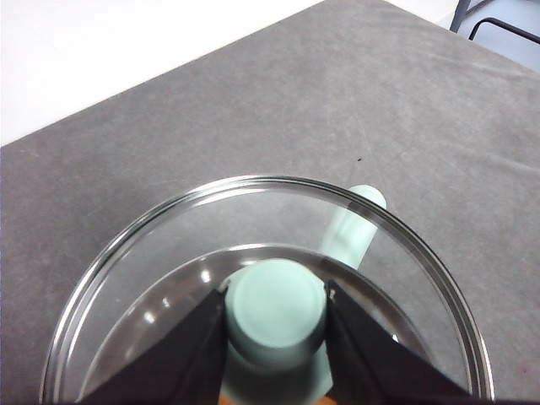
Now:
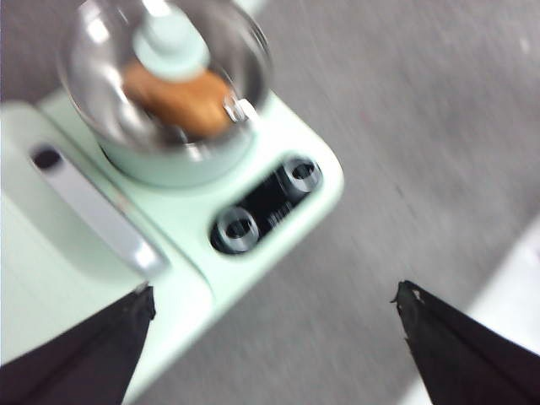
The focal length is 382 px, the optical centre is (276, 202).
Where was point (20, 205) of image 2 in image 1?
out of view
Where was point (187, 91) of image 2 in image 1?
out of view
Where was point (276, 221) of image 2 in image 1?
out of view
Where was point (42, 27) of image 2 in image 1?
[79, 269]
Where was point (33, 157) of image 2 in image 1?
out of view
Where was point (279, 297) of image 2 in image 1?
out of view
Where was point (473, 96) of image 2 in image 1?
out of view
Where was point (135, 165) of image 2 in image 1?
out of view
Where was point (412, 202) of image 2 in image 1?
out of view
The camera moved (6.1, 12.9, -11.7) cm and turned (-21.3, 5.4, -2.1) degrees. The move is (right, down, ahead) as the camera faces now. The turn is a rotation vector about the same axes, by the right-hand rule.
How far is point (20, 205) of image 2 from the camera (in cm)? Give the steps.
Match in image 1: out of view, so can't triangulate
Depth by eye ≈ 30.0 cm
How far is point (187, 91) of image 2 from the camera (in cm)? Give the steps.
Match in image 1: out of view, so can't triangulate
Depth by eye ≈ 29.6 cm
